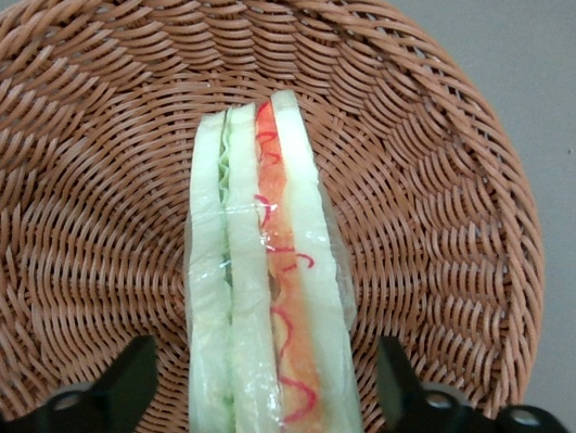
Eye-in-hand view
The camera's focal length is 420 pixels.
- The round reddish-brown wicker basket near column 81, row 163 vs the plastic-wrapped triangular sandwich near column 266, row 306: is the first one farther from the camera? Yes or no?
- Yes
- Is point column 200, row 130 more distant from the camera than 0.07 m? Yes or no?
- Yes
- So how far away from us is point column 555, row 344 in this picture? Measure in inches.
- 9.7 in
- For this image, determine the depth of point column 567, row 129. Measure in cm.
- 22.9 cm
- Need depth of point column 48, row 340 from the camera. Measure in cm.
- 23.1 cm
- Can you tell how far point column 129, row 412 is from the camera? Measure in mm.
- 130 mm
